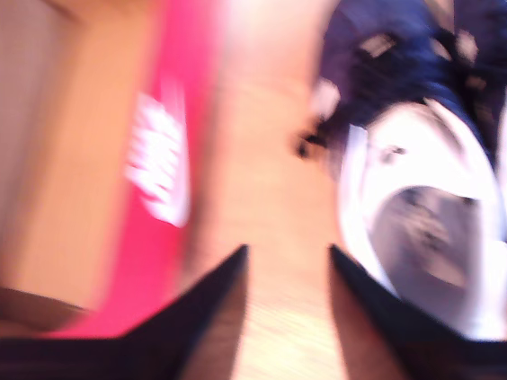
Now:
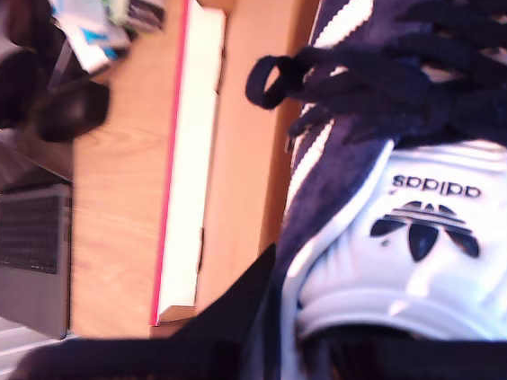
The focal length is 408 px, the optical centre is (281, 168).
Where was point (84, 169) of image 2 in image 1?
out of view
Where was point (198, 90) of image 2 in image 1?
out of view
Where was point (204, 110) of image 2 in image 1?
out of view
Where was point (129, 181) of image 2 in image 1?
out of view
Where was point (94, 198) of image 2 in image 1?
out of view
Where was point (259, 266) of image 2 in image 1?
on the gripper
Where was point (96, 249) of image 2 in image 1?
out of view
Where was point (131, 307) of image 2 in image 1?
out of view
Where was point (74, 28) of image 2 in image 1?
out of view
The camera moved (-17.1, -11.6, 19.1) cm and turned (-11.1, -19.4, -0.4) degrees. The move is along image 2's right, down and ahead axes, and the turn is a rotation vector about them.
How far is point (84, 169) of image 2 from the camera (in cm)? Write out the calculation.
In image 1: out of view, so can't triangulate
Estimated depth ≈ 60.9 cm
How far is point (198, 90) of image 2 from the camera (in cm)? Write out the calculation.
In image 1: out of view, so can't triangulate
Estimated depth ≈ 41.6 cm
